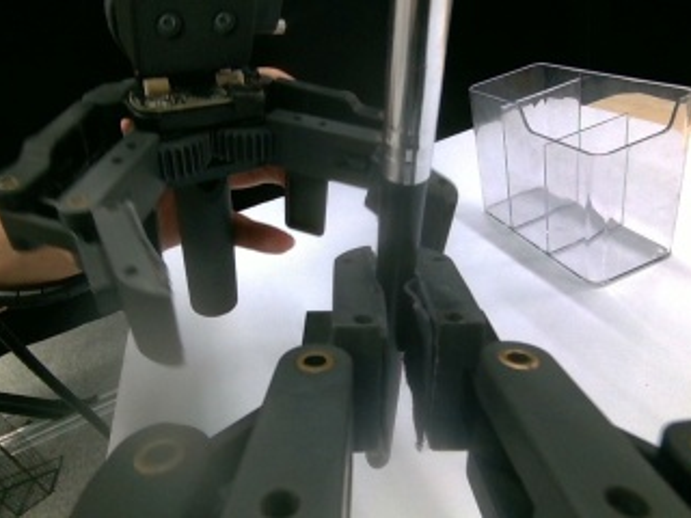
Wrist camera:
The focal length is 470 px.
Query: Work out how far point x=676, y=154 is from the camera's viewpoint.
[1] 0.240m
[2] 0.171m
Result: 1
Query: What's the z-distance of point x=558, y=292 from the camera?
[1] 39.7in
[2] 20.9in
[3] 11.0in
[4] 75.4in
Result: 3
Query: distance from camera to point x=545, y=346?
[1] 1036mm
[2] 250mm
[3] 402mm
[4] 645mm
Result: 2
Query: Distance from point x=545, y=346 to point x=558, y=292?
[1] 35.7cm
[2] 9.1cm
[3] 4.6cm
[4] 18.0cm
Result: 3
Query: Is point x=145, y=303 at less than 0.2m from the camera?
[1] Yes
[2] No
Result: 1
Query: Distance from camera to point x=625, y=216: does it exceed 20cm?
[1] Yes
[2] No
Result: 1
